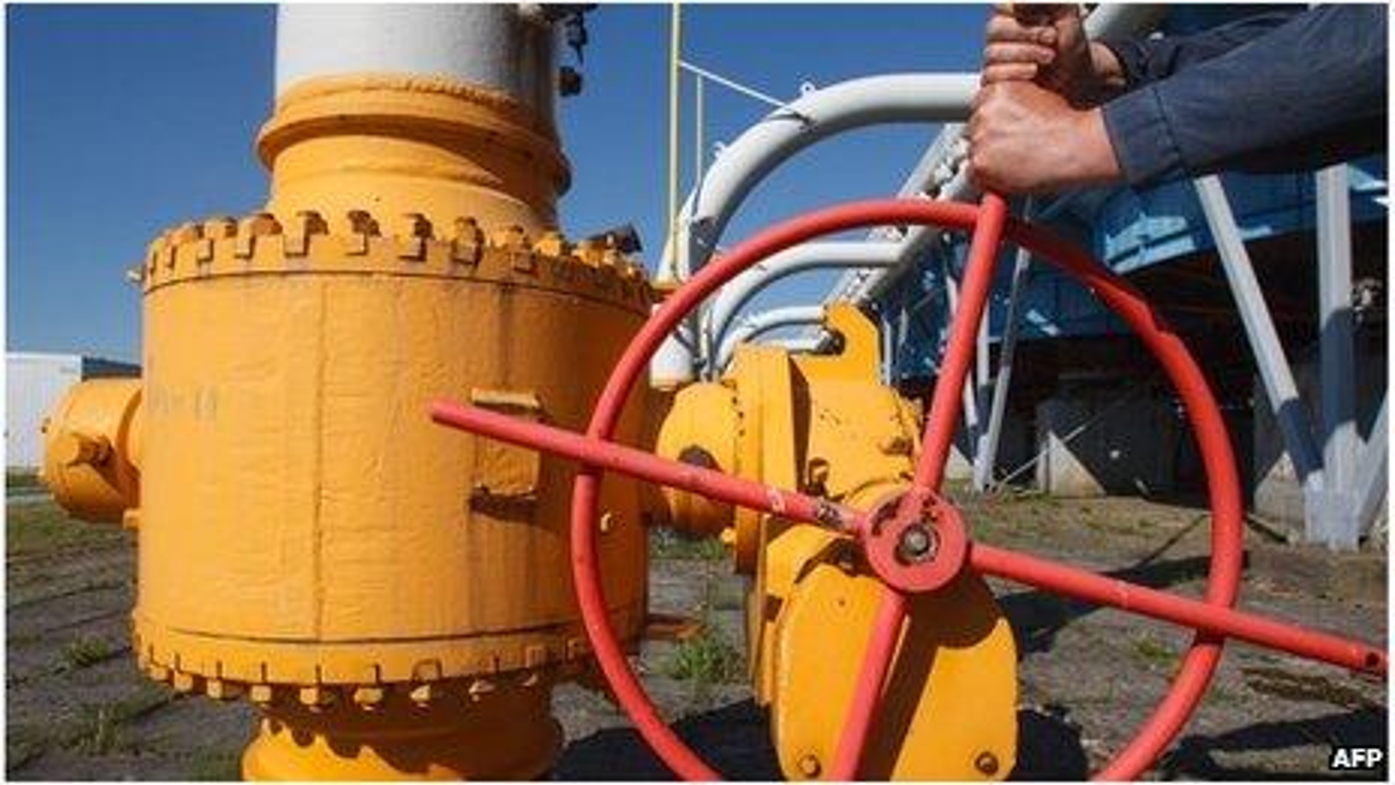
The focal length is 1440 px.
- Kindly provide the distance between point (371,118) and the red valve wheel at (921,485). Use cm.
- 62.1 centimeters.
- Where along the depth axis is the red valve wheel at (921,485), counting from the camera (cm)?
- 125.2 centimeters.
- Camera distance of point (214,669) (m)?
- 1.285 meters.
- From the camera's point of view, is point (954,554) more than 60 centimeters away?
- Yes.
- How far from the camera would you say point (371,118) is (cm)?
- 137.4 centimeters.
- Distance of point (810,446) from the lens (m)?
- 1.384 meters.
